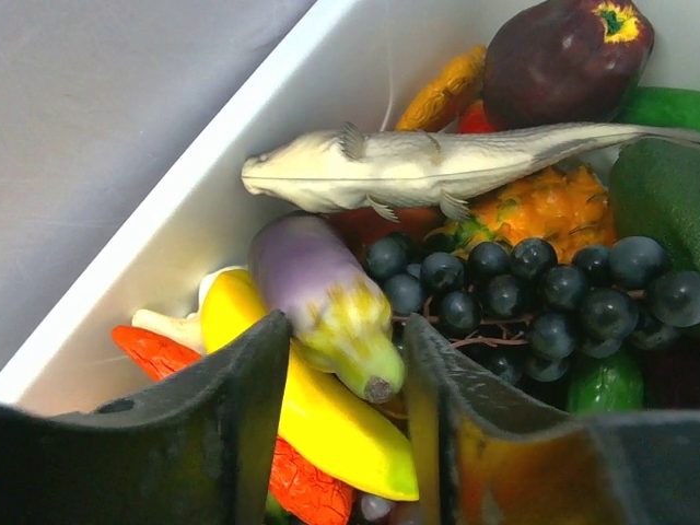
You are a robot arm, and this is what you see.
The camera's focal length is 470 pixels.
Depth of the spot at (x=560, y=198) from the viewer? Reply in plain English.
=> Measured from the camera, the spot at (x=560, y=198) is 0.217 meters away.
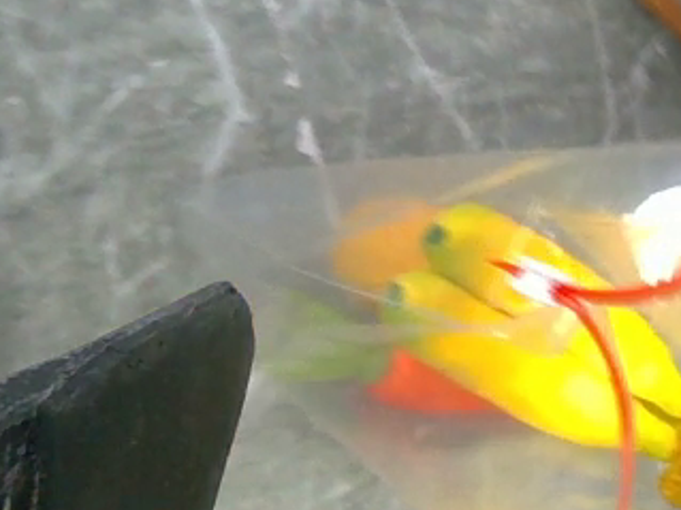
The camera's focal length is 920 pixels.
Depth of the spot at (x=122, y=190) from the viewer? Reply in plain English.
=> Measured from the camera, the spot at (x=122, y=190) is 0.474 meters away.
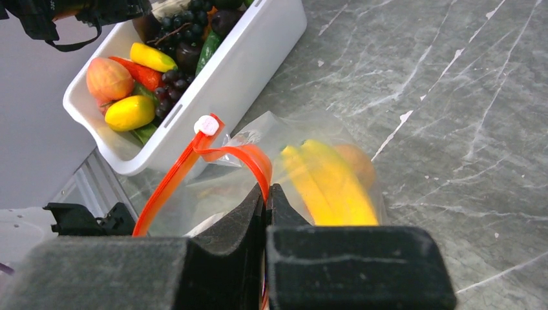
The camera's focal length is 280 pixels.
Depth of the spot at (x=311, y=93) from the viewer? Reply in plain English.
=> Measured from the camera, the spot at (x=311, y=93) is 0.476 meters away.
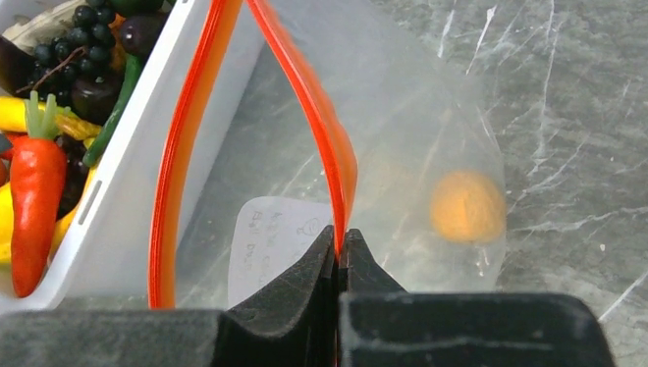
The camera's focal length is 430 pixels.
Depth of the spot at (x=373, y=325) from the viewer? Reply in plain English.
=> Measured from the camera, the spot at (x=373, y=325) is 0.034 meters away.
